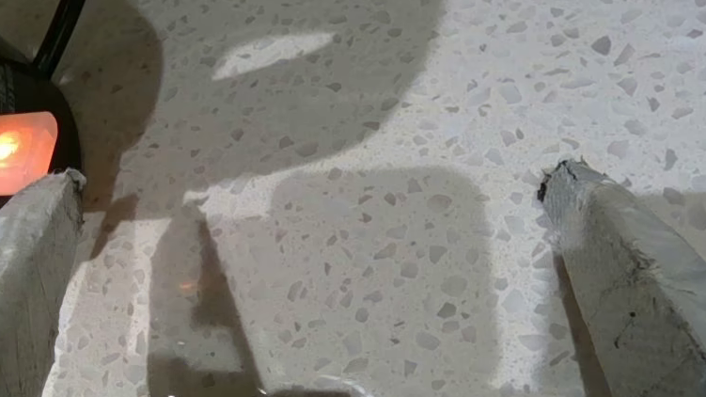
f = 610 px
What's the z-distance of point 699,96 from the camera?
A) 14.6 cm B) 23.3 cm
Answer: A
Of point 567,131 and point 290,55, which lies nearer to the camera?
A) point 290,55 B) point 567,131
Answer: B
Is the separation between point 113,285 and the camera under 10 cm?
A) No B) Yes
Answer: A
What's the z-distance of point 460,29 from the camera?
A) 16.7 cm B) 10.8 cm C) 25.7 cm D) 7.0 cm
Answer: A
Let me know the depth of point 317,230.
A) 15.2 cm B) 7.7 cm
Answer: A
So how far away from us is point 189,315 in this picture?
A) 7.3 cm B) 3.6 cm C) 29.9 cm D) 14.8 cm
Answer: D
So how far is point 113,285 from point 699,96?
A) 26.0 cm B) 14.8 cm C) 45.9 cm D) 81.0 cm
Answer: B
